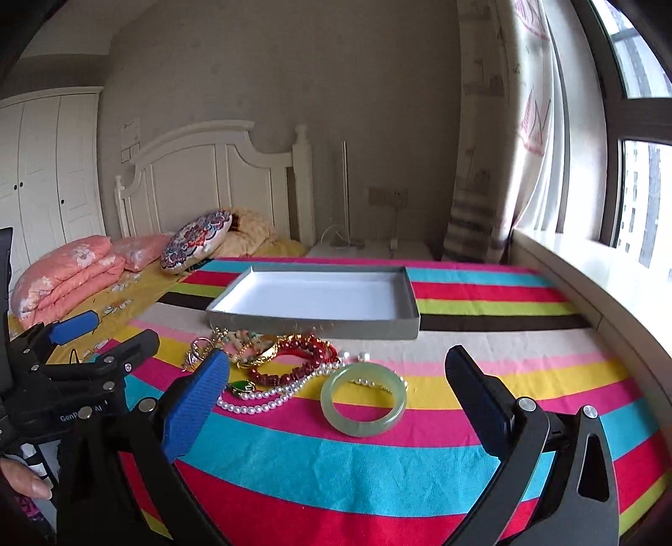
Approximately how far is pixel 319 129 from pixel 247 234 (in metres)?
0.590

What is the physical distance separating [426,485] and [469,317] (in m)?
0.264

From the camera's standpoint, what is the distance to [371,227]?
1.214 meters

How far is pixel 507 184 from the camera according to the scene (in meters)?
0.530

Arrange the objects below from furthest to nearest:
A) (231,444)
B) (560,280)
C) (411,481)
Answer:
(560,280) → (231,444) → (411,481)

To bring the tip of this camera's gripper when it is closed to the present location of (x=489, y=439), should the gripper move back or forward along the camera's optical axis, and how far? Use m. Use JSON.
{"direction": "back", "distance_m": 0.067}

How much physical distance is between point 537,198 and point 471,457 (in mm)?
709

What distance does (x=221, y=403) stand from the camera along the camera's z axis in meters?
0.220

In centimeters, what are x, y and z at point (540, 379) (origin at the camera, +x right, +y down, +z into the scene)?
(23.8, 12.0, 21.6)

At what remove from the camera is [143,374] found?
0.810 feet

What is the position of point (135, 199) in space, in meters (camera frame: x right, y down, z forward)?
(-1.457, -0.563, 1.384)

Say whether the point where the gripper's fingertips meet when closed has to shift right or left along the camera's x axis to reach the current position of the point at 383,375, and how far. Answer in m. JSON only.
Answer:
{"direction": "right", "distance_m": 0.044}

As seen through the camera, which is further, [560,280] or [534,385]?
[560,280]

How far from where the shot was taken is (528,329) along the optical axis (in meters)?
0.304

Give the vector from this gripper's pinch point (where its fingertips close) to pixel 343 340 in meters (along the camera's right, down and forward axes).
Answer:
(0.006, 0.043, 0.192)

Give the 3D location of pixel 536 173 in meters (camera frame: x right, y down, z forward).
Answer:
(0.544, -0.285, 0.510)

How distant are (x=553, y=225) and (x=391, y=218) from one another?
29.00 inches

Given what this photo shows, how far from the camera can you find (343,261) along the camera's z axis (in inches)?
22.60

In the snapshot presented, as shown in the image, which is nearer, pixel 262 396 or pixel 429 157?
pixel 262 396

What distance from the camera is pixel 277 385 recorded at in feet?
0.804

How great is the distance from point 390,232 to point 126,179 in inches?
76.43

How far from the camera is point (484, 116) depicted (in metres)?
0.658

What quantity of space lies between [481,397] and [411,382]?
0.631ft

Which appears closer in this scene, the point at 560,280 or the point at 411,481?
the point at 411,481

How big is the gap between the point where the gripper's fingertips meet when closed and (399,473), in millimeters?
131

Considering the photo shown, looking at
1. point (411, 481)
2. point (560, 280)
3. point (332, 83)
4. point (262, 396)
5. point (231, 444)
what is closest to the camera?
point (411, 481)

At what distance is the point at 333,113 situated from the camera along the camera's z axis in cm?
102.3
